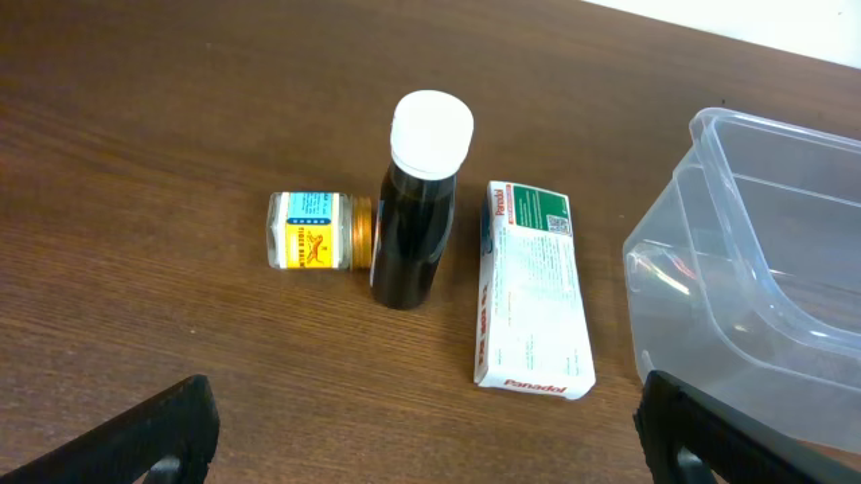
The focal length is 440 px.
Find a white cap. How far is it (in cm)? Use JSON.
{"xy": [432, 125], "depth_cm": 16.0}
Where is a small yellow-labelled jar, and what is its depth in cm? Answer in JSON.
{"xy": [318, 221], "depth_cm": 21.2}
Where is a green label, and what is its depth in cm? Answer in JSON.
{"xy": [542, 214], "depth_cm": 25.6}
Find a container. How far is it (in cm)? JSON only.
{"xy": [743, 250], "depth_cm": 17.1}
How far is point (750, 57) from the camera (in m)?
0.523
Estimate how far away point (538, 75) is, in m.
0.408
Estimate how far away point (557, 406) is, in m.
0.218
